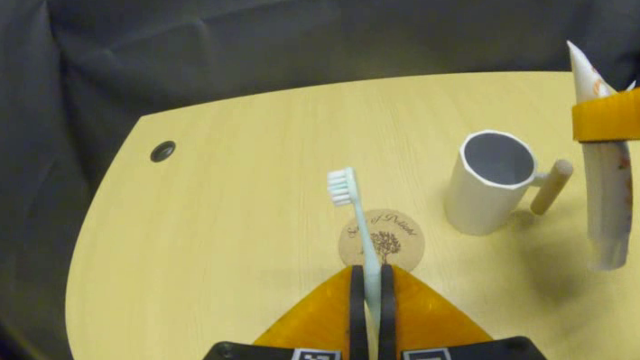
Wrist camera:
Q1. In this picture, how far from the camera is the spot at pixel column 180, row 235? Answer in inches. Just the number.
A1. 14.1

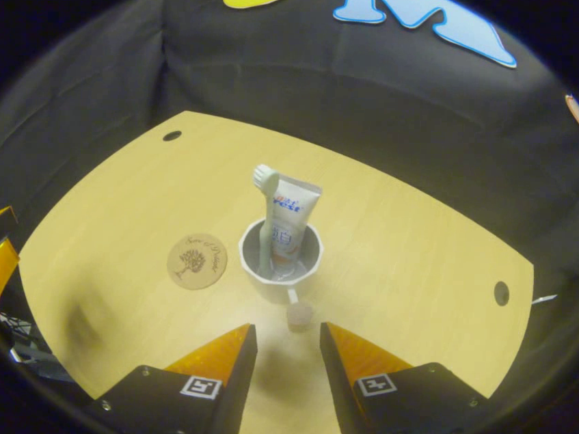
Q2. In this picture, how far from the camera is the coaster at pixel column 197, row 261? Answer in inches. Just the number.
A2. 11.7

